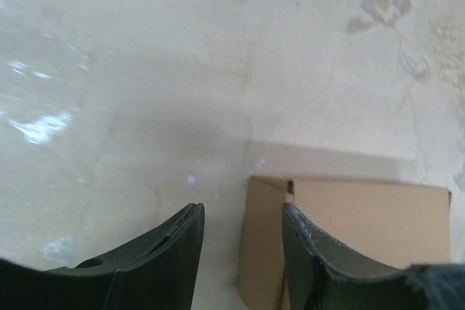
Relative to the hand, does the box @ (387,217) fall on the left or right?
right
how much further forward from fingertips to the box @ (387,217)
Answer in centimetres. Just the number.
2.8
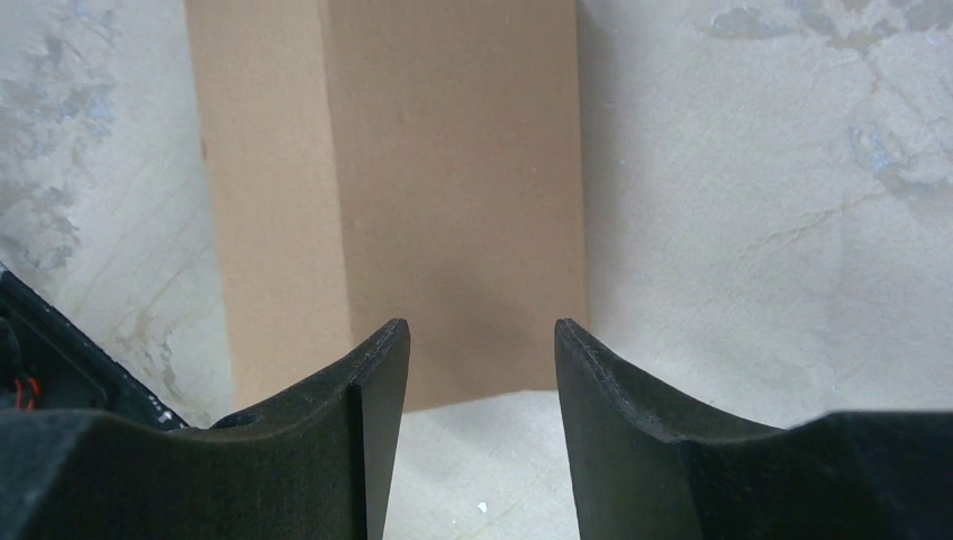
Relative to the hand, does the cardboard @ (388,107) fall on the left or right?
left
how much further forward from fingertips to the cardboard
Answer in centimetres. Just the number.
7.1
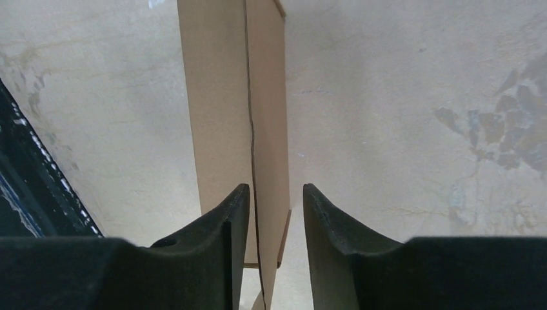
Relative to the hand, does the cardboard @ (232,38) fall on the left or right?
left
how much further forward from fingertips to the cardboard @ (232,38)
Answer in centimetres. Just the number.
6.2
